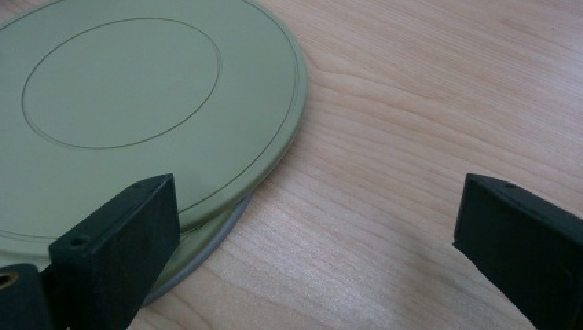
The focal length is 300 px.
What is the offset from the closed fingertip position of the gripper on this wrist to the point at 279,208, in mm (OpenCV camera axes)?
(-13, 11, 6)

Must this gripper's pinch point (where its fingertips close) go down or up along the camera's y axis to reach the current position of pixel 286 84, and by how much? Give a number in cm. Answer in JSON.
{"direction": "up", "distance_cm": 4.3}

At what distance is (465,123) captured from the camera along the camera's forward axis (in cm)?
14.3

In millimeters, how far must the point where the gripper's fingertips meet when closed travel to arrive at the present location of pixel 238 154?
31

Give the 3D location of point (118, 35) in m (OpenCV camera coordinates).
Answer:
(-0.084, -0.064, 0.145)

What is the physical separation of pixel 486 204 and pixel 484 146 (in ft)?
0.249

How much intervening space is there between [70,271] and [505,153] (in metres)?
0.160

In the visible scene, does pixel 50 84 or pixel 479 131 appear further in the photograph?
pixel 479 131

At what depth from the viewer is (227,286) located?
10.3 cm

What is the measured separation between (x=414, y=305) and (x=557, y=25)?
0.202 metres

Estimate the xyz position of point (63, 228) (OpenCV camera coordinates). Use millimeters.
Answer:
(-68, 19, 88)

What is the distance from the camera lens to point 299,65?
5.61 inches

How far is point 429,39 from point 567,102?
7.6cm

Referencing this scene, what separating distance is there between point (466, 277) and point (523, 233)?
0.050 m

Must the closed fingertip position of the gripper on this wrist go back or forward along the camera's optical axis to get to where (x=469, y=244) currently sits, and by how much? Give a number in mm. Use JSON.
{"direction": "back", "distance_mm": 32}

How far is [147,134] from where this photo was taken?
114mm

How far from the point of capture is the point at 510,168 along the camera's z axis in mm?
130

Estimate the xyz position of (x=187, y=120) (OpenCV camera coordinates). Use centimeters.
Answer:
(-4.3, -1.8, 12.4)

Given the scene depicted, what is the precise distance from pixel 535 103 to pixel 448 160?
0.064 metres

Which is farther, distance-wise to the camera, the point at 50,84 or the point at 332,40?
the point at 332,40

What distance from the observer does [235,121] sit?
0.124m

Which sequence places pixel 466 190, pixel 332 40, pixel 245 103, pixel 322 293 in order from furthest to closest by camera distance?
pixel 332 40, pixel 245 103, pixel 322 293, pixel 466 190

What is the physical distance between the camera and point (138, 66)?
129 millimetres

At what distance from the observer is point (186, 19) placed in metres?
0.154

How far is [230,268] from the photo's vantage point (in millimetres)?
106

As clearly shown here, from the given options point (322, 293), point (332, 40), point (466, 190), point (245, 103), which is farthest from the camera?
point (332, 40)

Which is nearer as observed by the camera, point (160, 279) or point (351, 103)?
point (160, 279)
